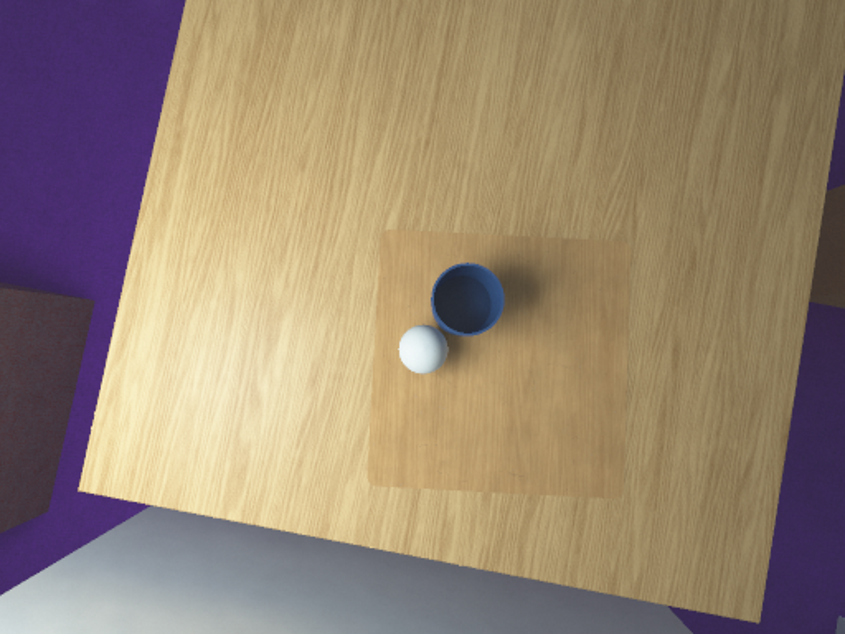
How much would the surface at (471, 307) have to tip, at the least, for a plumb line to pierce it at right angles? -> 0°.
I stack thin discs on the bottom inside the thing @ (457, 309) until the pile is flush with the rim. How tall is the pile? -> 10.0cm.
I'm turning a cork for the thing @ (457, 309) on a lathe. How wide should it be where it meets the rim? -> 9.4cm.
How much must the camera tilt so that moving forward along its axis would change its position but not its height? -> 87°.
